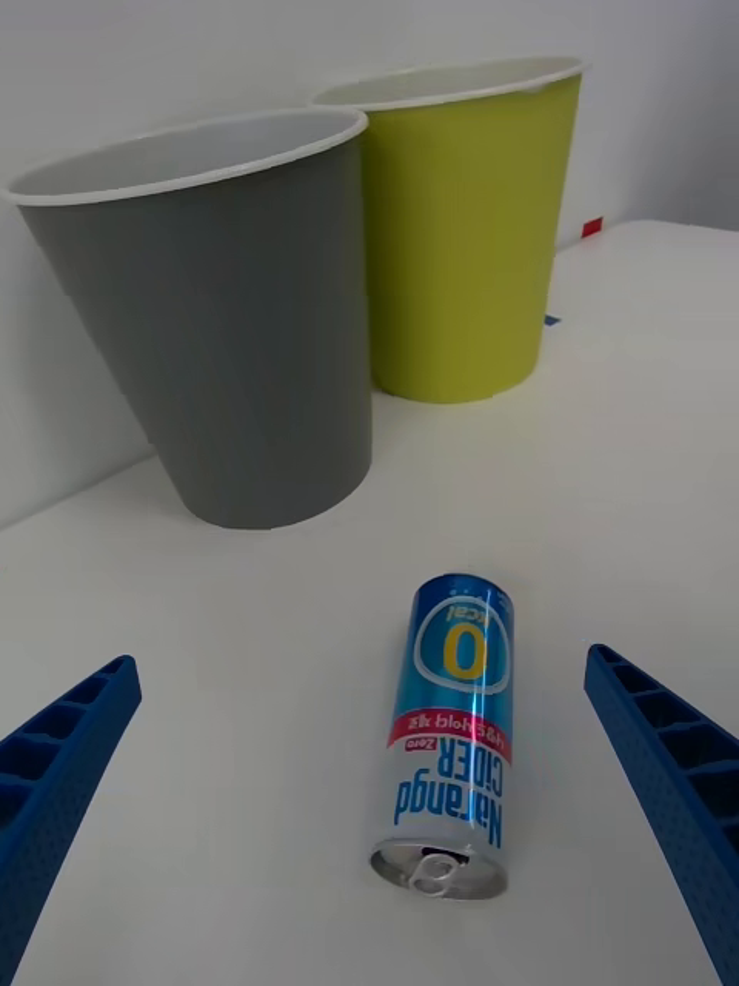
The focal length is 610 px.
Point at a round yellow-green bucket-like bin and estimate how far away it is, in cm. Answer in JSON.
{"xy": [462, 247], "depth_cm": 44.1}
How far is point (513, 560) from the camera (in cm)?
37.6
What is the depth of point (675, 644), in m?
0.309
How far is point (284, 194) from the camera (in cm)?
29.6
